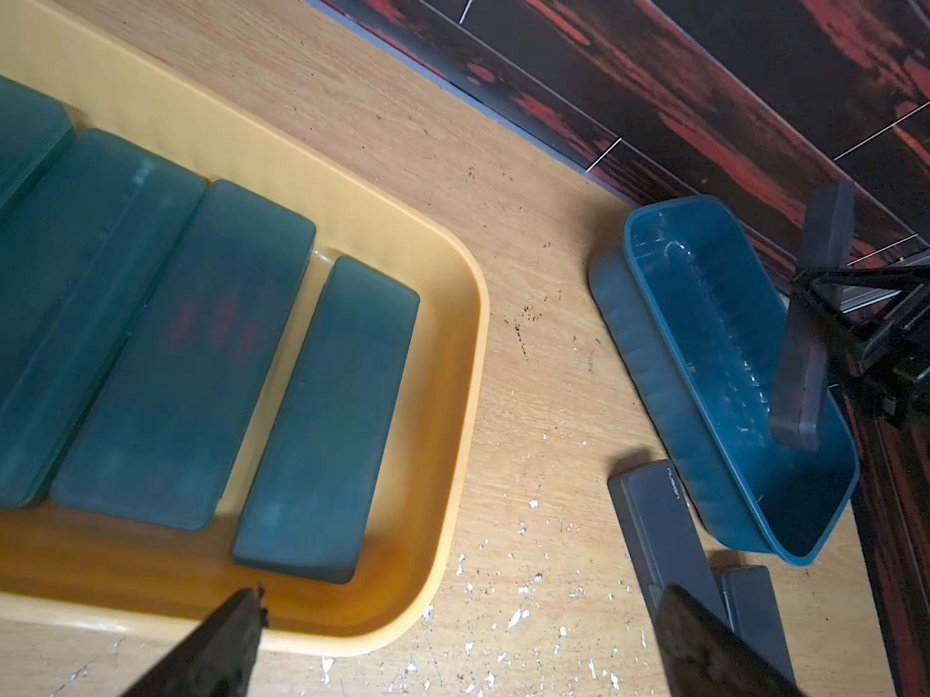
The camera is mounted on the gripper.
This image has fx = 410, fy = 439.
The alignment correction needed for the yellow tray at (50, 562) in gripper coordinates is 0.181 metres to the left and 0.069 metres down.
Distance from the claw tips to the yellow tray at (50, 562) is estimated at 0.206 metres.
